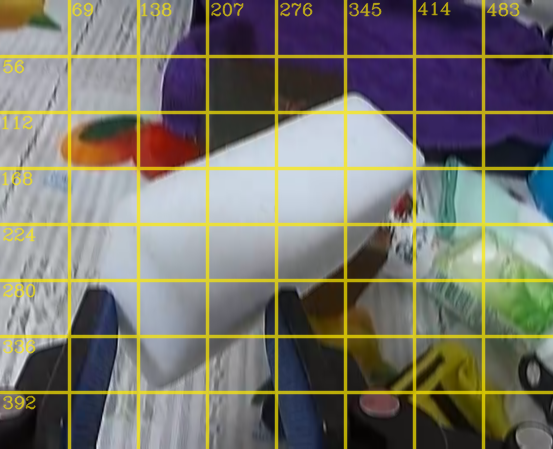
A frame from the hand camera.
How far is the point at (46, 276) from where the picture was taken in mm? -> It's 239 millimeters away.
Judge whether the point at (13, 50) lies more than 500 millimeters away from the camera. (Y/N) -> N
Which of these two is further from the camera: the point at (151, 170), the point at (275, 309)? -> The point at (151, 170), it's more distant.
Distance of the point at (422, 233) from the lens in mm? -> Around 318 millimeters.
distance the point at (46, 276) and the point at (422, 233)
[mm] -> Estimated: 217 millimeters.
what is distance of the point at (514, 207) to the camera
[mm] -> It's 328 millimeters away.
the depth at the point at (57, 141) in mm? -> 292 millimeters.
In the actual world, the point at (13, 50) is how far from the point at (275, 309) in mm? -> Close to 323 millimeters.
